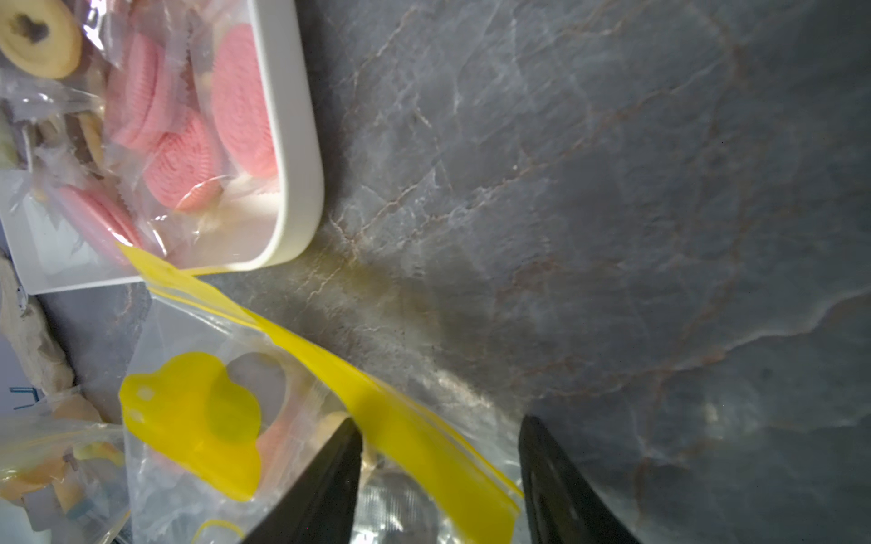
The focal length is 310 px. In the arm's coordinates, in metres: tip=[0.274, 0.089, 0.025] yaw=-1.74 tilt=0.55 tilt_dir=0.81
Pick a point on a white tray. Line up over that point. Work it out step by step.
White tray: pixel (77, 269)
Where the gripper would land: (461, 406)
Gap right in the image ≈ -0.368 m
Gap up in the image ≈ 0.015 m
Image right, in the arm's axes = (cos(yaw), sin(yaw)) = (cos(-1.74), sin(-1.74)) = (-0.168, -0.986)
Image up, in the arm's axes = (-sin(yaw), cos(yaw)) = (0.986, -0.168)
Move = gap right × image right + gap up × image up = -0.368 × (-0.168, -0.986) + 0.015 × (0.986, -0.168) = (0.077, 0.360) m
New position = tip + move = (0.274, 0.089) + (0.077, 0.360) = (0.351, 0.449) m
Length of the move = √(0.077² + 0.360²) = 0.368 m
Lined up before moving (within 0.02 m)? 0.368 ≥ 0.02, so no
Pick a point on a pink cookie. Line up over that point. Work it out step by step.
Pink cookie: pixel (237, 85)
Where the gripper would land: (461, 406)
Gap right in the image ≈ -0.081 m
Gap up in the image ≈ 0.107 m
Image right, in the arm's axes = (cos(yaw), sin(yaw)) = (cos(-1.74), sin(-1.74)) = (-0.168, -0.986)
Image up, in the arm's axes = (-sin(yaw), cos(yaw)) = (0.986, -0.168)
Move = gap right × image right + gap up × image up = -0.081 × (-0.168, -0.986) + 0.107 × (0.986, -0.168) = (0.119, 0.062) m
New position = tip + move = (0.274, 0.089) + (0.119, 0.062) = (0.393, 0.151) m
Length of the move = √(0.119² + 0.062²) = 0.134 m
Lined up before moving (within 0.02 m)? 0.134 ≥ 0.02, so no
